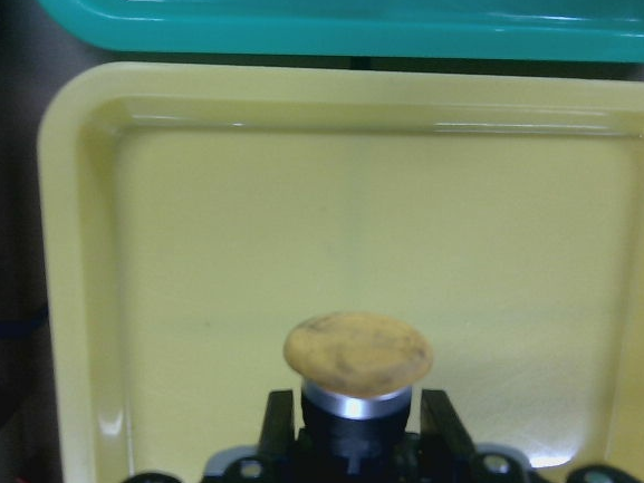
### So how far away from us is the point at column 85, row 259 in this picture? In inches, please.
The depth of the point at column 85, row 259 is 8.8 inches.

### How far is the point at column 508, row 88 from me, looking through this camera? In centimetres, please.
Measured from the camera, the point at column 508, row 88 is 23.3 centimetres away.

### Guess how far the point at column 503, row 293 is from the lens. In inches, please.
Measured from the camera, the point at column 503, row 293 is 11.3 inches away.

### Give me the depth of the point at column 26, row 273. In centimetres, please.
The point at column 26, row 273 is at a depth of 24.6 centimetres.

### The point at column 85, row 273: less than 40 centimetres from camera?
yes

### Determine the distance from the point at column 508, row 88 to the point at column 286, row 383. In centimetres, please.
The real-world distance between the point at column 508, row 88 and the point at column 286, row 383 is approximately 18.4 centimetres.

